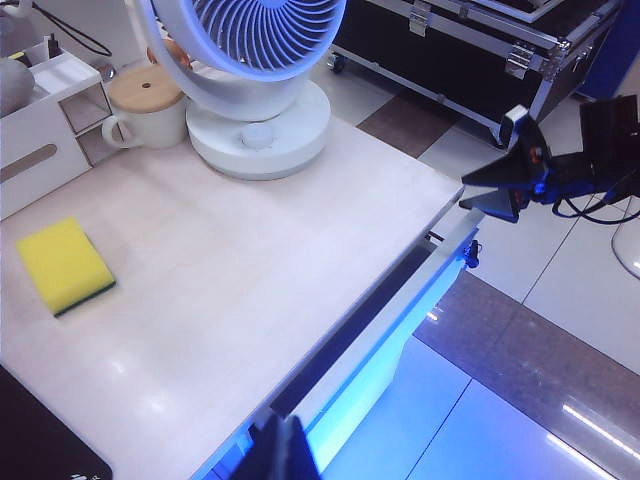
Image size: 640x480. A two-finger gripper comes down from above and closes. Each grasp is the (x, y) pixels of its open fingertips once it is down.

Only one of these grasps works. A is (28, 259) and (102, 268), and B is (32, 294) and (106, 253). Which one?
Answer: B

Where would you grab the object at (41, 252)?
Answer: [[27, 290], [106, 249]]

